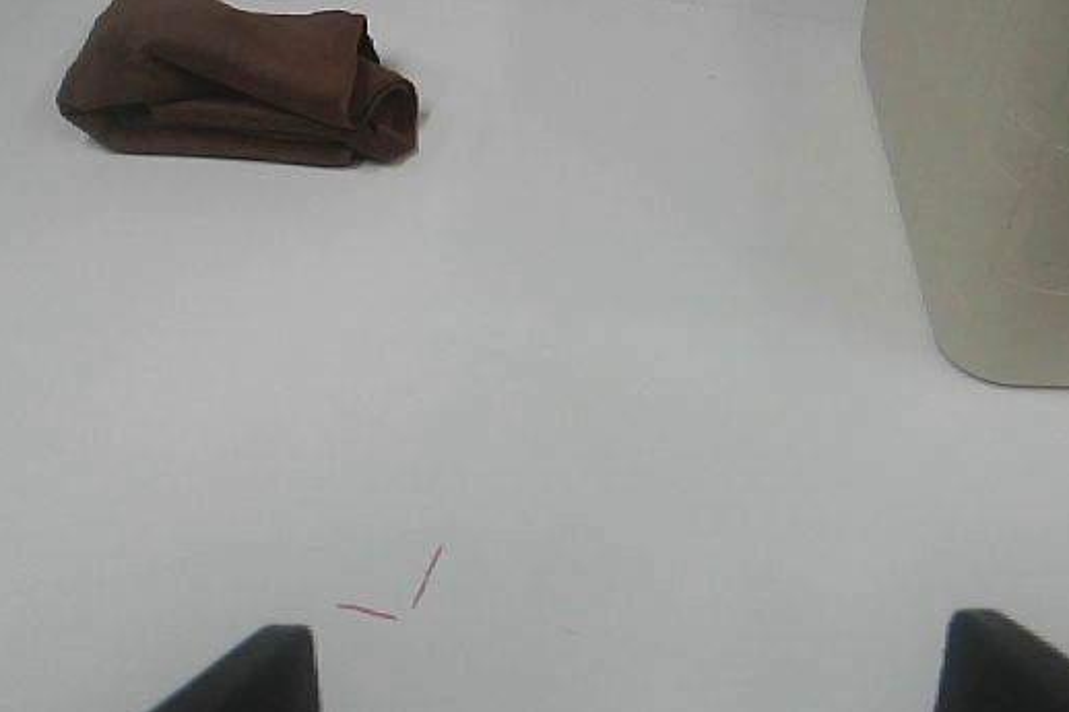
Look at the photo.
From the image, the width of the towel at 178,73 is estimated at 7.5 cm.
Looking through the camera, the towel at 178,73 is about 54.0 cm away.
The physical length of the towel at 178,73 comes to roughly 17.2 cm.
